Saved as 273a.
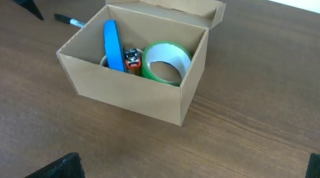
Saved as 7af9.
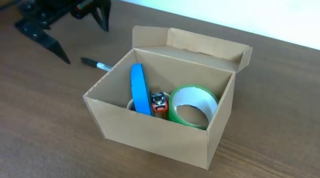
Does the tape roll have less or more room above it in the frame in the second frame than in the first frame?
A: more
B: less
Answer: A
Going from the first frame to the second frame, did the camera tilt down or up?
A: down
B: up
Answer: B
